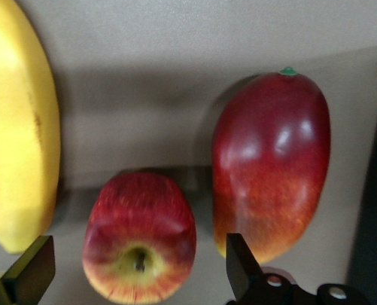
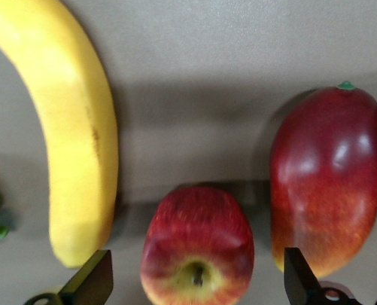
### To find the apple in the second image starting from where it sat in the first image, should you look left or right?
right

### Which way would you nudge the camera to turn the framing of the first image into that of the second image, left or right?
left

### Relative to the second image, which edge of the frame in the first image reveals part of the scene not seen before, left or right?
right

